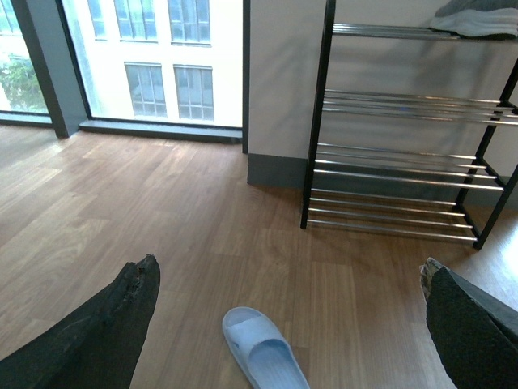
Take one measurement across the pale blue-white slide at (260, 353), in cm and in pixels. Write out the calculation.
Physical size ≈ 9.5 cm
Edge pixels: (239, 364), (285, 341)
Size in the image = √((285 - 239)² + (364 - 341)²) = 51 px
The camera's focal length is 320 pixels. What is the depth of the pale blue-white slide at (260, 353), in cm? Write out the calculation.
Depth = focal length × physical size / size in the image = 320 × 9.5 / 51 = 59.6 cm
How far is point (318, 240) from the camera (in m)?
0.890
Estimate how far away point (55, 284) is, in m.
0.752
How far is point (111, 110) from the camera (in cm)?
167.5
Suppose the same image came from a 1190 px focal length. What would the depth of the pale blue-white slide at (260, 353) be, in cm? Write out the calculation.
Depth = focal length × physical size / size in the image = 1190 × 9.5 / 51 = 221.7 cm
